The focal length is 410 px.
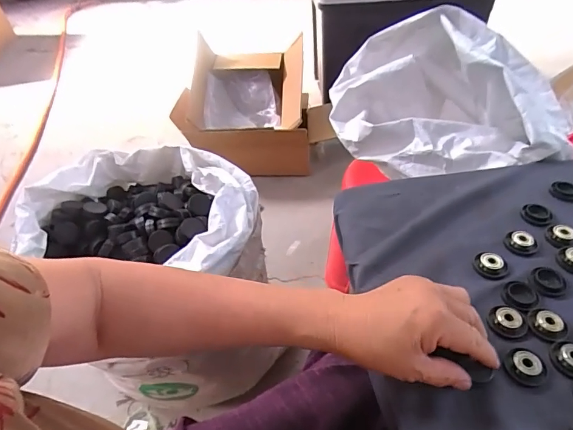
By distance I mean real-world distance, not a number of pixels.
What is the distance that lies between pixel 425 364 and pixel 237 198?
1.094 ft

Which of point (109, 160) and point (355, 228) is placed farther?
point (109, 160)

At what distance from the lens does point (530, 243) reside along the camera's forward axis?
0.435 metres

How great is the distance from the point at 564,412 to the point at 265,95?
47.18 inches

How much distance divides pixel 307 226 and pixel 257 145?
27.6 centimetres

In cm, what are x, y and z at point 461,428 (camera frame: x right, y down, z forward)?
(13.4, 16.3, 31.2)

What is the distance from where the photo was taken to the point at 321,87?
182.2 cm

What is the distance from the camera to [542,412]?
1.040 feet

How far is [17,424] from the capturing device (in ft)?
0.623

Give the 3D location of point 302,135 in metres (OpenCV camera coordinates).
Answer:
(0.046, -0.227, 1.182)

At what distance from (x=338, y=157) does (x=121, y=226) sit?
39.24 inches

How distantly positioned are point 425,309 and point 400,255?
0.134 metres

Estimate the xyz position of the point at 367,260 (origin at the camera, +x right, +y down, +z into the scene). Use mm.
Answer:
(87, 48, 440)

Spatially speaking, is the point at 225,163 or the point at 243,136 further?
the point at 243,136

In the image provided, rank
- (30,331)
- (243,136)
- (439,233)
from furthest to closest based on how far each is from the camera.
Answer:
1. (243,136)
2. (439,233)
3. (30,331)

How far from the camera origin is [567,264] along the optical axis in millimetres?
416

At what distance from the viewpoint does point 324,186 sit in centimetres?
140.0

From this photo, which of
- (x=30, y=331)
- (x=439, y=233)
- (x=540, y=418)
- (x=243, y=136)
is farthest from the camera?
(x=243, y=136)

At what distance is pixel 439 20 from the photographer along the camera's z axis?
686mm

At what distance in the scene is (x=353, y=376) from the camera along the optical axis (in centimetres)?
41.7

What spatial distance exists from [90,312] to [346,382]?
252mm

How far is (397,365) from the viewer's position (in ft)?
1.020
